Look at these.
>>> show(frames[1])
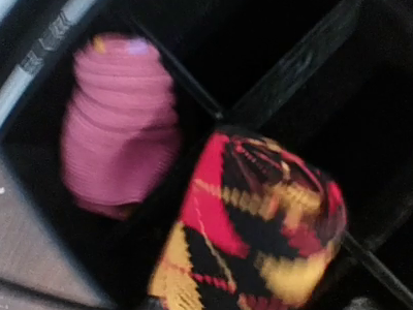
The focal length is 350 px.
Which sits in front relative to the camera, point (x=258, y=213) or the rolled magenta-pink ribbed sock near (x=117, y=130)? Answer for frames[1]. Point (x=258, y=213) is nearer the lens.
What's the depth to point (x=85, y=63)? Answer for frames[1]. Roughly 14.4 cm from the viewpoint.
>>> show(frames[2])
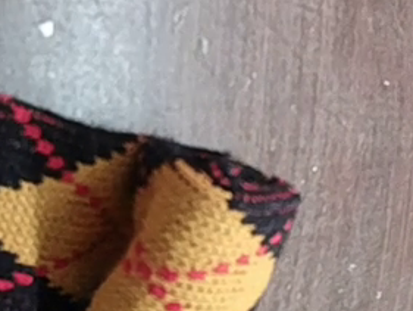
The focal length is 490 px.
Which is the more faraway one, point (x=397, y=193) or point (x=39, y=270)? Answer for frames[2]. That would be point (x=397, y=193).
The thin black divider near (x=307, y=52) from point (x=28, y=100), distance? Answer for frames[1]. Approximately 13.1 cm.
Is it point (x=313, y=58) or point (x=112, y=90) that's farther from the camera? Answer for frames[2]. My answer is point (x=313, y=58).
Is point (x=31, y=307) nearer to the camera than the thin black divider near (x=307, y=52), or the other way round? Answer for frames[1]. The thin black divider near (x=307, y=52) is nearer.
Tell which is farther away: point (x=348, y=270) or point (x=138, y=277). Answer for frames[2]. Point (x=348, y=270).
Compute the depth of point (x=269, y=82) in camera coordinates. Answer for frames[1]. About 13.8 cm from the camera.
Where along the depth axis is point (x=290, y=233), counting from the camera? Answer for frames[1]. Around 9.6 cm.
